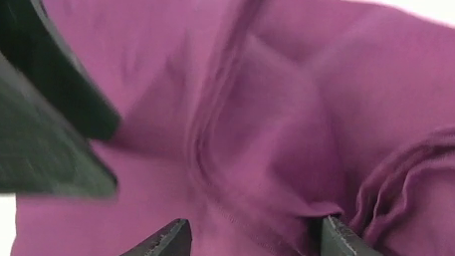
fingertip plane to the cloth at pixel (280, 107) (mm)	62
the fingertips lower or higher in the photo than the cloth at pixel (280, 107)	lower
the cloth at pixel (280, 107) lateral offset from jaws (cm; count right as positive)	1.1
